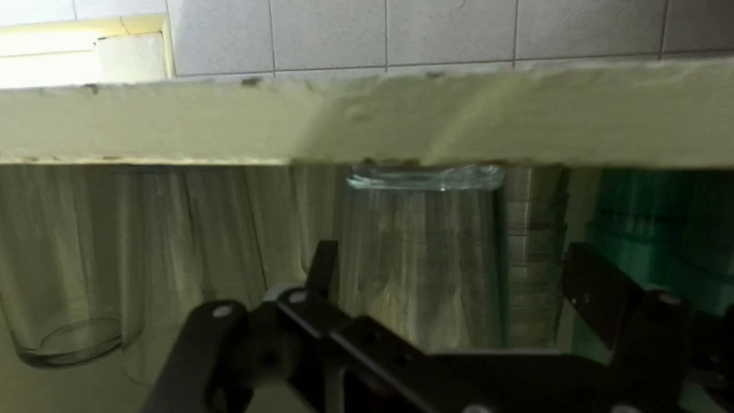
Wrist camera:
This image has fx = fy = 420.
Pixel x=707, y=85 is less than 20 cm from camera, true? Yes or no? yes
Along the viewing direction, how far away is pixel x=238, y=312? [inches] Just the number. 4.2
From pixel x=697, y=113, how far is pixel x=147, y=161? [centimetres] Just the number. 12.7
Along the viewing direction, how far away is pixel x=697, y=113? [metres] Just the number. 0.082
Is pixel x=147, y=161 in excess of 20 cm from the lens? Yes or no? no
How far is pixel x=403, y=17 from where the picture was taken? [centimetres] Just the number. 36.8
